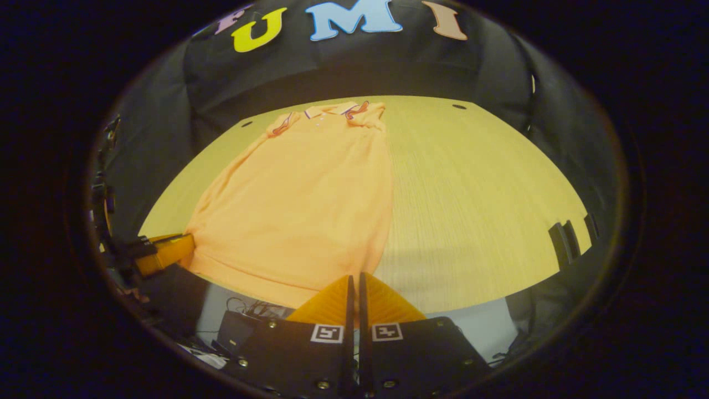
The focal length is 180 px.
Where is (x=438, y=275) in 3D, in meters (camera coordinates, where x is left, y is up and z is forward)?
(-0.079, -0.076, 0.141)

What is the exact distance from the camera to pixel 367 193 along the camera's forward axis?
218 mm

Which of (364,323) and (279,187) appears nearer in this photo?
(364,323)

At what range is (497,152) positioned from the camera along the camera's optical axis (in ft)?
0.865

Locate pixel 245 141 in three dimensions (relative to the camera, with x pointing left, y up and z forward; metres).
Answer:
(0.320, 0.208, 0.415)

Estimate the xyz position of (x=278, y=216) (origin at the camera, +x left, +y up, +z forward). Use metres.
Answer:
(0.096, -0.017, 0.205)

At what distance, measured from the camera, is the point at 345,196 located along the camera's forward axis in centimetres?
21.8

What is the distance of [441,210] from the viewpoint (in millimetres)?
192

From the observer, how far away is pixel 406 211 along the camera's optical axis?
0.196 m

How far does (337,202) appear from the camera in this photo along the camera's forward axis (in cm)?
21.2

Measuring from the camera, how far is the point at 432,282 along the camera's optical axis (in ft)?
0.450

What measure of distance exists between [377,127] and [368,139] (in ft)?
0.185

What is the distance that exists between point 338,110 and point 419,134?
0.268m

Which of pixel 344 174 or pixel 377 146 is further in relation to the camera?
pixel 377 146

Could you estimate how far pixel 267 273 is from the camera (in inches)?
6.04

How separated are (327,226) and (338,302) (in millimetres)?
103

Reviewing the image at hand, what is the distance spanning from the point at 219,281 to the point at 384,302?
188mm

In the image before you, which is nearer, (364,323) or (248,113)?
(364,323)

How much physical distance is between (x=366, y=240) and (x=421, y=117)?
1.330 feet

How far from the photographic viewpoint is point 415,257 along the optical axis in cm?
15.8

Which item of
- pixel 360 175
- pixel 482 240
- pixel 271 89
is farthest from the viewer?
pixel 271 89

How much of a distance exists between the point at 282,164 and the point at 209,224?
0.560 feet

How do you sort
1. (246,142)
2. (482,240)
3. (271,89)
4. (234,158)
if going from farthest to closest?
(271,89)
(246,142)
(234,158)
(482,240)
